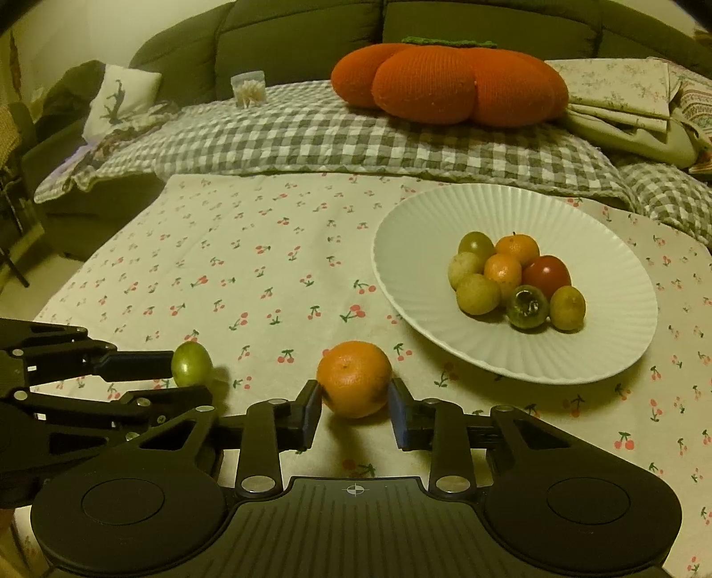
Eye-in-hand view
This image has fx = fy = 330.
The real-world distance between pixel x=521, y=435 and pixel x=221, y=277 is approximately 0.269 meters.
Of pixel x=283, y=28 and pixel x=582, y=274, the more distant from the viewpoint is pixel x=283, y=28.
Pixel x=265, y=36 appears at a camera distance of 0.743 meters.
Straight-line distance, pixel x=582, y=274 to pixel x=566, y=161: 0.208 meters.
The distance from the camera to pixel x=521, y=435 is 0.070 meters.
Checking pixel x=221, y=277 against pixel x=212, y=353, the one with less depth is pixel x=212, y=353.
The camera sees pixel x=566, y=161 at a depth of 0.324 meters.
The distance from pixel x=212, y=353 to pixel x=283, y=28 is 1.016 meters.
